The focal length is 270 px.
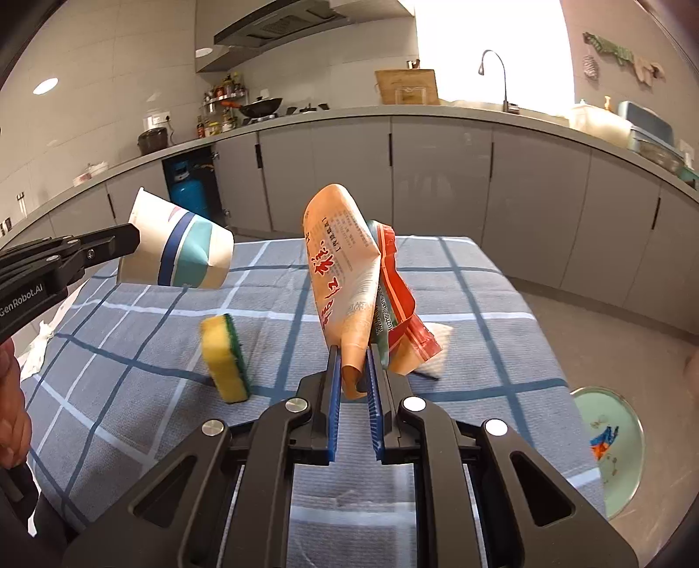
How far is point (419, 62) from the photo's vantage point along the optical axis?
1104mm

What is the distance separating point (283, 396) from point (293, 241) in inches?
12.21

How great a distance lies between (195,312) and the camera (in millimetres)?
326

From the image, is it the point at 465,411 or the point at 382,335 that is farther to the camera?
the point at 465,411

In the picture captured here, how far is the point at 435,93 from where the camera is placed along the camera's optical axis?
1.142 m

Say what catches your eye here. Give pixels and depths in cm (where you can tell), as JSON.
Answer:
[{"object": "blue checked tablecloth", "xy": [131, 393], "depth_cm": 20.8}, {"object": "green bin", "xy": [612, 441]}]

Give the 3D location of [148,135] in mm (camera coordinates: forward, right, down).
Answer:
(1178, -1322, -997)

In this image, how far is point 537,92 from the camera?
0.907 m

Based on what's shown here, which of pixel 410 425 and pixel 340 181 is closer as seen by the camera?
pixel 410 425

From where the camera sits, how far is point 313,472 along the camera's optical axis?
0.161 meters

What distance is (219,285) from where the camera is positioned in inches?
7.56

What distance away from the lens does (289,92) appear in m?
1.626

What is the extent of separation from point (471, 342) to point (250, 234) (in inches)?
70.92

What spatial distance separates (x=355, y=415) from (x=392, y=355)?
0.318ft

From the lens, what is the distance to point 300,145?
1.240 metres

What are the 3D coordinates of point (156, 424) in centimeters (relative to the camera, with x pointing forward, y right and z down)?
(18.1, -18.3, 12.9)

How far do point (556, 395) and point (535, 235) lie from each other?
0.988 m

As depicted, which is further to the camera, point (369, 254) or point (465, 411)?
point (465, 411)
